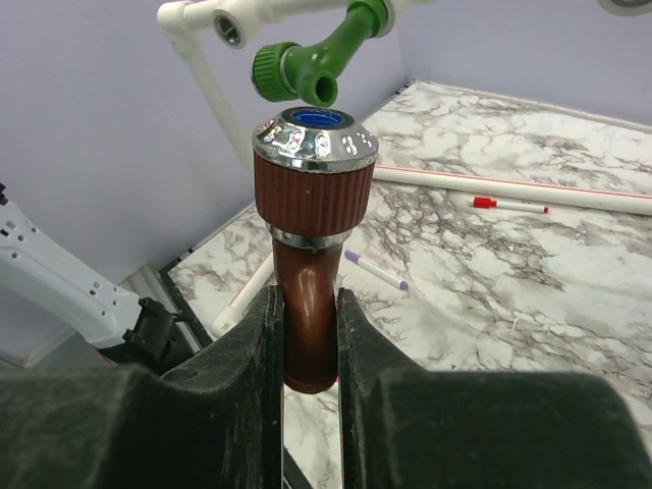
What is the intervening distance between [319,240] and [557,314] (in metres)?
0.457

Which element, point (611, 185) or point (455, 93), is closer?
point (611, 185)

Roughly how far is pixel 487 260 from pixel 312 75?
420mm

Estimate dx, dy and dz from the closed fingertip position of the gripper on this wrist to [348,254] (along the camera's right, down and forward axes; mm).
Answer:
(37, -9, 490)

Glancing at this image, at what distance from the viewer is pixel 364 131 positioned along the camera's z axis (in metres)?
0.116

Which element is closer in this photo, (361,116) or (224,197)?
(224,197)

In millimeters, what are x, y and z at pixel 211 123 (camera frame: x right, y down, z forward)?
(-221, -232, 748)

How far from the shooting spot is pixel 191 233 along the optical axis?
82.6 centimetres

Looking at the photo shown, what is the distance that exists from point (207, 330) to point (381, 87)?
0.693 m

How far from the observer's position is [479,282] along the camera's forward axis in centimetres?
53.7

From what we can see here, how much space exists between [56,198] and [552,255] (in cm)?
76.2

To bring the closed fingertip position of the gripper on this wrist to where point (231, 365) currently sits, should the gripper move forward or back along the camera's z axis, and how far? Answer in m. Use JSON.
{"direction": "back", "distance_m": 0.070}

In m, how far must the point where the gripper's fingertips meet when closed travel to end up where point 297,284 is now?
0.022

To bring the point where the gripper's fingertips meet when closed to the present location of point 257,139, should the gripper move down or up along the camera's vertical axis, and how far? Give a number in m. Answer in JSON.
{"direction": "up", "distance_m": 0.050}

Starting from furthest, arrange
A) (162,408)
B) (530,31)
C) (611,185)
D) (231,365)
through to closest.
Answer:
(530,31) > (611,185) > (231,365) > (162,408)

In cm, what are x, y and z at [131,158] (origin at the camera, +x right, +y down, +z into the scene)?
(-34.4, -15.5, 69.2)

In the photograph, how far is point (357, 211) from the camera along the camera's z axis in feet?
0.393

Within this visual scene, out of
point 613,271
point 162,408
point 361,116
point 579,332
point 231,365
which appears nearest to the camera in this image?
point 162,408

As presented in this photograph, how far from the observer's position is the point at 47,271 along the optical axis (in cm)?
40.6

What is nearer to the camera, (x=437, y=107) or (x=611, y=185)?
(x=611, y=185)

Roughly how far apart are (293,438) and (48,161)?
0.558m

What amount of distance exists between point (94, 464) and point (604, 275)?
1.906ft

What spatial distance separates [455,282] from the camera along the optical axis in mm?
549

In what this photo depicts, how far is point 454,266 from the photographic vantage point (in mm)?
568

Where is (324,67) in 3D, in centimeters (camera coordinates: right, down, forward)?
(-0.3, -10.5, 23.3)

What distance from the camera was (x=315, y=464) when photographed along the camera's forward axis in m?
0.453

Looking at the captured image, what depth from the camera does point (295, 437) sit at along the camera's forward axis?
1.578ft
